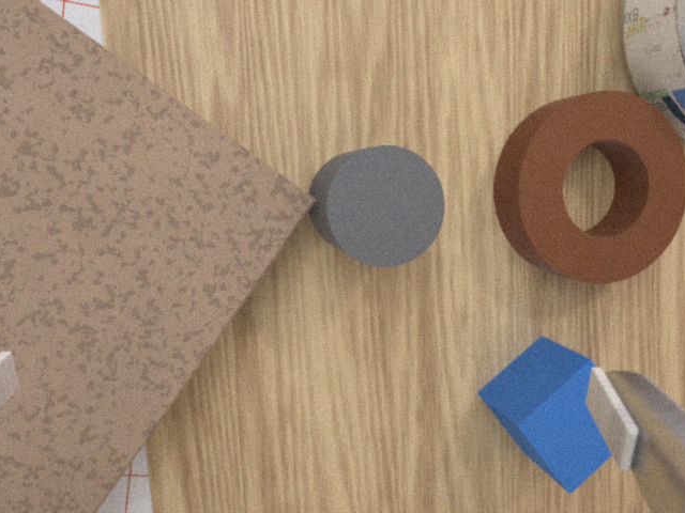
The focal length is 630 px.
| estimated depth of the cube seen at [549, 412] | 192 mm |
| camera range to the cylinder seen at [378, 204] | 169 mm |
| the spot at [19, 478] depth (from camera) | 173 mm |
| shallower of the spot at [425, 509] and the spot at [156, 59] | The spot at [156, 59] |
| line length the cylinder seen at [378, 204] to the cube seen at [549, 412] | 86 mm |
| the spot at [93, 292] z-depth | 171 mm |
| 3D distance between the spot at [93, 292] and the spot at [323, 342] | 73 mm |
